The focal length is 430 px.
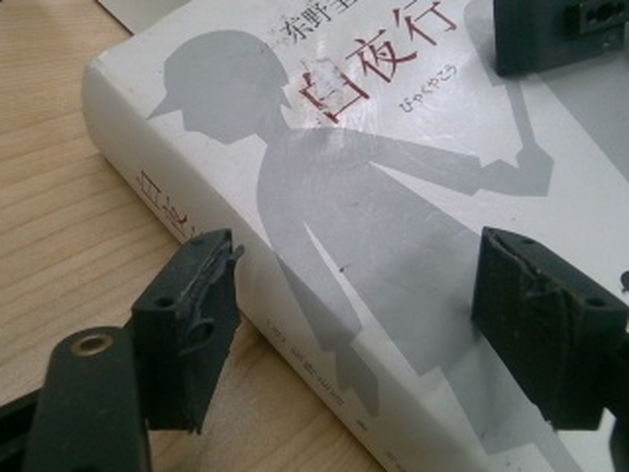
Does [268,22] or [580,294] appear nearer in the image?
[580,294]

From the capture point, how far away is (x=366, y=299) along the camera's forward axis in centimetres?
9.4

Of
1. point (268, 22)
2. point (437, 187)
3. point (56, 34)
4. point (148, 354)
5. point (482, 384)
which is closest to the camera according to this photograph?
point (148, 354)

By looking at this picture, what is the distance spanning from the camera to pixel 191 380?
70mm

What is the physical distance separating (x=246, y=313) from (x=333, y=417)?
43 millimetres

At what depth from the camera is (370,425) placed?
0.114 metres

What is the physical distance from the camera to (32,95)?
6.50 inches

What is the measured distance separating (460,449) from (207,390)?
0.052 metres

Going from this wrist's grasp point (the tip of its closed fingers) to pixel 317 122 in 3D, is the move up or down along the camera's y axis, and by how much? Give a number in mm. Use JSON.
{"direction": "up", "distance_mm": 38}

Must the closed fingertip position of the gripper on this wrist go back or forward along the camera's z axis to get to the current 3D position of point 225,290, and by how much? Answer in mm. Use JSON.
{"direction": "back", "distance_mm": 28}

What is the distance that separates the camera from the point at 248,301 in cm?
11.0

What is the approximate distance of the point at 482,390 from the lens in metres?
0.089

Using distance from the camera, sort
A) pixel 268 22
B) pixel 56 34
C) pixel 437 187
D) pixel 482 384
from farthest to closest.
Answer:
pixel 56 34 > pixel 268 22 > pixel 437 187 > pixel 482 384

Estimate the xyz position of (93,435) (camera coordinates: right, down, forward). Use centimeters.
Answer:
(-2.5, 2.2, 4.7)

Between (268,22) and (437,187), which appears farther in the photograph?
(268,22)

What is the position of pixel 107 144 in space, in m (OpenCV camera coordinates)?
(-0.070, -0.031, 0.143)

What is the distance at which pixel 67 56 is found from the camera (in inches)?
7.31

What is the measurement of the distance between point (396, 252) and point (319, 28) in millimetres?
82

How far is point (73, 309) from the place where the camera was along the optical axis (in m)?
0.122

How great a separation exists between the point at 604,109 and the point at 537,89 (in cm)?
2.6

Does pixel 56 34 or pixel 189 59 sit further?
pixel 56 34

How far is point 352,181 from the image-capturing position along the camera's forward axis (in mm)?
105

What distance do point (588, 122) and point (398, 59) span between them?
0.221 feet

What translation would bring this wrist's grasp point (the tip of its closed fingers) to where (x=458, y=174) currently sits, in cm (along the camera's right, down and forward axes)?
(3.0, -2.4, 0.2)

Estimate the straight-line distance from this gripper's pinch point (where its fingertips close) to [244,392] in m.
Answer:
0.050

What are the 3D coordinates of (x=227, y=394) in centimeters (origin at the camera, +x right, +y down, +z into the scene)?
(-2.5, 4.6, 12.3)
